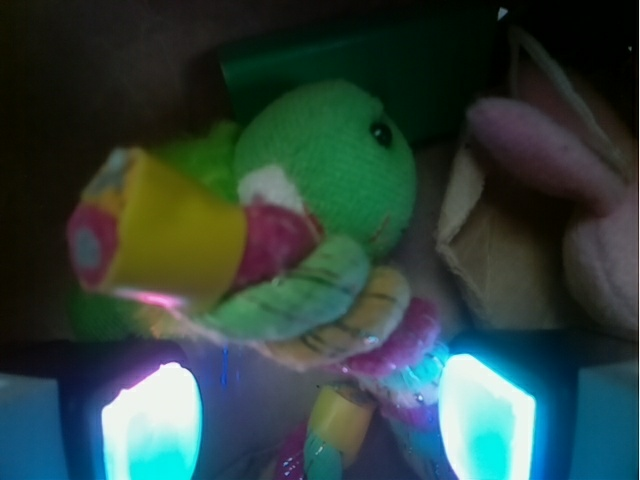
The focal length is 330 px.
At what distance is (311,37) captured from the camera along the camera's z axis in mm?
62

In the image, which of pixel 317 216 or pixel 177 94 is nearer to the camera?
pixel 317 216

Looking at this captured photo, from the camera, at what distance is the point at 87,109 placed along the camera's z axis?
76 mm

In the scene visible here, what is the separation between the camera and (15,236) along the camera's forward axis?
0.267 ft

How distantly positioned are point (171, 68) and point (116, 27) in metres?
0.016

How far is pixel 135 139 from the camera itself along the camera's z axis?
0.254 feet

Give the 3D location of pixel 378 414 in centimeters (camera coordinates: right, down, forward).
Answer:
(1.9, 4.3, 8.3)

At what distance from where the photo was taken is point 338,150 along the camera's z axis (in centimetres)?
5.3

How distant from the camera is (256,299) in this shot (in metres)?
0.048

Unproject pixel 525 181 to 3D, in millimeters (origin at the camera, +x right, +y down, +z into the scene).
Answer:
(45, -13, 65)

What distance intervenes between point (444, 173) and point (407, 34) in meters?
0.032

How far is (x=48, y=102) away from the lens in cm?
7.4

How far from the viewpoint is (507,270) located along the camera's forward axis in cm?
8.0

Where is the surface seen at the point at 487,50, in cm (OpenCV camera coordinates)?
(3.9, -4.1, 6.7)

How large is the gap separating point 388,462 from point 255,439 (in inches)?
1.35

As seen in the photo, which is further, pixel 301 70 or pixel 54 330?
pixel 54 330

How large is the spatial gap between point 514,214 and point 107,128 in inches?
4.00

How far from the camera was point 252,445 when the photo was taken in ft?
0.264

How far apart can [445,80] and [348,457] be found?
0.084 meters
